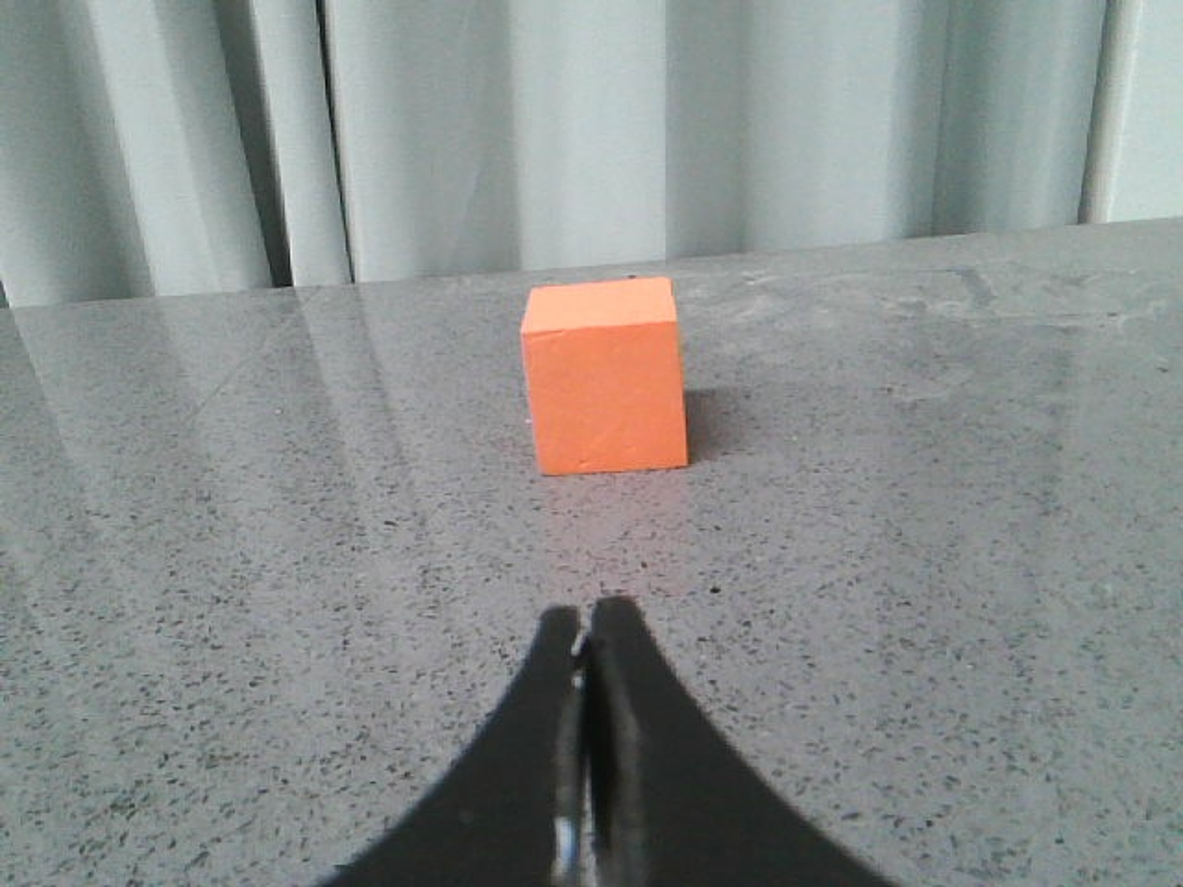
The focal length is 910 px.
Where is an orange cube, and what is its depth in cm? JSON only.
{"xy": [605, 376], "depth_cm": 34.4}
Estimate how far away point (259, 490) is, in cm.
37.2
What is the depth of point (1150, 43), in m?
0.592
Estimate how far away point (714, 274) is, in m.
0.616
